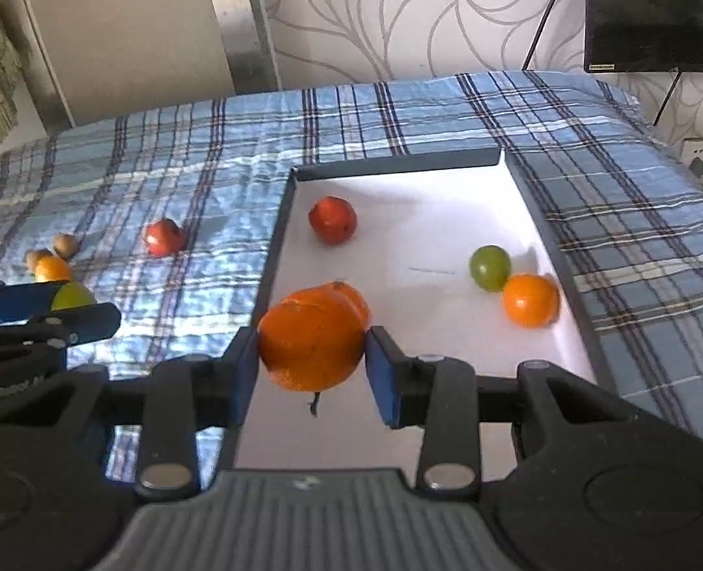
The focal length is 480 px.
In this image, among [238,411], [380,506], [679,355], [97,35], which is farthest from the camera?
[97,35]

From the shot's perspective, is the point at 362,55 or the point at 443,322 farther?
the point at 362,55

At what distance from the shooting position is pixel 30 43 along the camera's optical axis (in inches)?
21.14

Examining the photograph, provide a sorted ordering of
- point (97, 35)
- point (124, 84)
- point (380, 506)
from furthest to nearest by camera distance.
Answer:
point (124, 84) → point (97, 35) → point (380, 506)

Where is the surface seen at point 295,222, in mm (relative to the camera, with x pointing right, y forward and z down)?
(-41, 354, -47)

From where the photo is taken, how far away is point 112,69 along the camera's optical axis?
592 millimetres

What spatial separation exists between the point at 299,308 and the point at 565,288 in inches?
6.94

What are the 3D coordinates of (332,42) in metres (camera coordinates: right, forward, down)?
(-0.023, 0.635, -0.348)

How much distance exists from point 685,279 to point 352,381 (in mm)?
236

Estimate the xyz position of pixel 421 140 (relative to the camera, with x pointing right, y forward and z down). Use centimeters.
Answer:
(7.0, 45.6, -14.0)

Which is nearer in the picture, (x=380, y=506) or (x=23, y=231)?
(x=380, y=506)

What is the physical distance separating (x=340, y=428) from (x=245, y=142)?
359 mm

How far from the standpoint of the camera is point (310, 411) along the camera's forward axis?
0.254 m

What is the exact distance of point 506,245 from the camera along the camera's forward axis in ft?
1.069

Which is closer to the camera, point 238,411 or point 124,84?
point 238,411

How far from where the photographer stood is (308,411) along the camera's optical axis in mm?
255

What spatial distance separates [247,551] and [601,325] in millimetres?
273

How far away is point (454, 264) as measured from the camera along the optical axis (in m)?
0.323

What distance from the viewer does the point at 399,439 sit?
0.237m

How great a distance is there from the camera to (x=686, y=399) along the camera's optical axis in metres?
0.218

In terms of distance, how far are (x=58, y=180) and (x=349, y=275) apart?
1.335 feet

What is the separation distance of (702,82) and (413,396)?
91.8 cm

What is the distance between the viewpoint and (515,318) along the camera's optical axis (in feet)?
0.873
